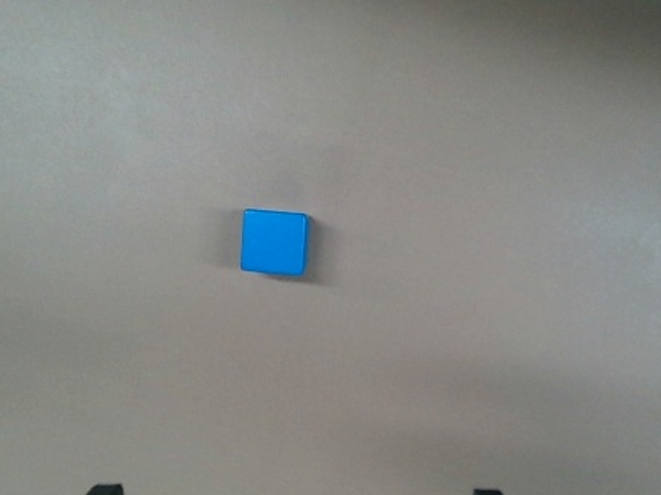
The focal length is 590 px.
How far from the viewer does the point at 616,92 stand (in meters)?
0.51

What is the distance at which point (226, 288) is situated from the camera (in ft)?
1.71

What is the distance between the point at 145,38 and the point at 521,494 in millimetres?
523

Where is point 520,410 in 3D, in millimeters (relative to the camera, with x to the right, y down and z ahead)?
(172, 148, 522)

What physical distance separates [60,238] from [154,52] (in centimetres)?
18.0

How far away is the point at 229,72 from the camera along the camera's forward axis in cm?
51.2

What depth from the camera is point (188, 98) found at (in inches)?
20.21

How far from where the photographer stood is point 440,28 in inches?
19.99

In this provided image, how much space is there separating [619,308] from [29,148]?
535mm

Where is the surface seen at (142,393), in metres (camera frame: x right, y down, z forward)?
(-0.170, 0.132, 0.526)

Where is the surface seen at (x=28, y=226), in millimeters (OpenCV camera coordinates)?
(-264, -18, 521)

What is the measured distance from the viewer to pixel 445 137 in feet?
1.68

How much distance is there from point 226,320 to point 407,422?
0.19m

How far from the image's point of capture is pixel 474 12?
0.51 metres

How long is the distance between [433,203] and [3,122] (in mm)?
376

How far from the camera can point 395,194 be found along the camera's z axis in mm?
515

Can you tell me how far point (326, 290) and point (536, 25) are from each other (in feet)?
0.94

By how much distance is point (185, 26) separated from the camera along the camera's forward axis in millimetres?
511
